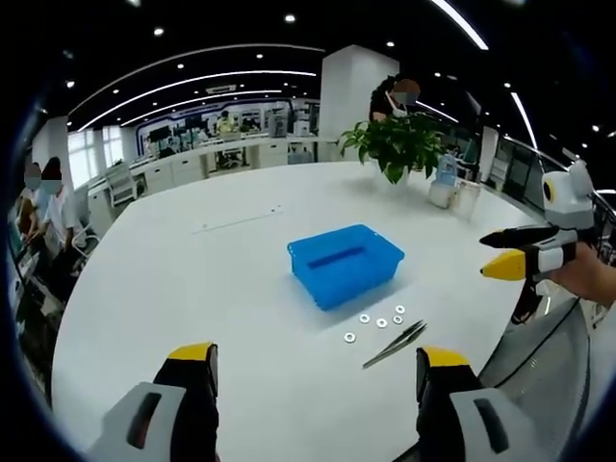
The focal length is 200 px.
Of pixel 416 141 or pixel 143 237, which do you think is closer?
pixel 143 237

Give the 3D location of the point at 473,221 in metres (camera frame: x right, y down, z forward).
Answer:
(0.578, -0.096, 0.594)

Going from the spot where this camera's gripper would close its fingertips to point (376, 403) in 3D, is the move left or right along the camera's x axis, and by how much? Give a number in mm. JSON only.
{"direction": "right", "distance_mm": 64}

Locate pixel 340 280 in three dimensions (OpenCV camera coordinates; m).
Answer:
(0.038, 0.057, 0.347)

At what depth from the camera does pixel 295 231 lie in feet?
1.57

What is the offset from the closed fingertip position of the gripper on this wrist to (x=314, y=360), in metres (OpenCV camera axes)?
(-0.008, 0.084, 0.113)

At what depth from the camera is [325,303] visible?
0.920 ft

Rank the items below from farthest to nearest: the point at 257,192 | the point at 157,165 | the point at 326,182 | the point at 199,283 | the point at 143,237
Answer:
the point at 157,165
the point at 326,182
the point at 257,192
the point at 143,237
the point at 199,283

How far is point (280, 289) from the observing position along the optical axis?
1.079 feet

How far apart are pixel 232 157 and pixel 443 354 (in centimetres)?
483.2

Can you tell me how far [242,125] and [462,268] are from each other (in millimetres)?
5121

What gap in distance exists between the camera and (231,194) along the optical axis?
68.0 centimetres

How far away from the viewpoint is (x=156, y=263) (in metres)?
0.36

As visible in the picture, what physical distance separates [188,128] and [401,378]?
209.47 inches

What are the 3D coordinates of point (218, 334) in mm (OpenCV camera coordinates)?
(-142, 124, 247)

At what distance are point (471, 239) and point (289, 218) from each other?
54.5 centimetres

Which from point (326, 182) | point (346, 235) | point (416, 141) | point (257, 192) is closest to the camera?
point (346, 235)

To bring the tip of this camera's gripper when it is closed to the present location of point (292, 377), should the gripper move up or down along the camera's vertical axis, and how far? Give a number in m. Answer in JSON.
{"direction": "down", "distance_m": 0.098}

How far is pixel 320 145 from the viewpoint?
3475 mm

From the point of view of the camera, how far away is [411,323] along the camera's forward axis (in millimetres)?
273

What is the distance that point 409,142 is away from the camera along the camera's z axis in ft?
1.83

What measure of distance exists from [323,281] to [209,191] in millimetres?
669

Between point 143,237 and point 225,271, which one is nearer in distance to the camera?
point 225,271

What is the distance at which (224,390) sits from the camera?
182 mm

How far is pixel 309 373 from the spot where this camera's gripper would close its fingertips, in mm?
137

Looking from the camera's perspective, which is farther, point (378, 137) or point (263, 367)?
point (378, 137)

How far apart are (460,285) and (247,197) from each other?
668 millimetres
